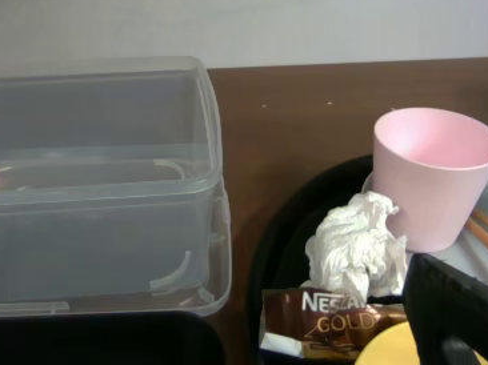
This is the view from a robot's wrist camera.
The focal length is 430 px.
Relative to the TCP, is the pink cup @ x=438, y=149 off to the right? yes
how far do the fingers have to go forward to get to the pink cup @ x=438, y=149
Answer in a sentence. The approach depth from the fingertips to the pink cup @ x=438, y=149 is about 0.210 m.
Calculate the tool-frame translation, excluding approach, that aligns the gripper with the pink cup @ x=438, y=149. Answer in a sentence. To center the pink cup @ x=438, y=149 on the tool axis, the gripper moves 0.180 m to the right and 0.085 m down.
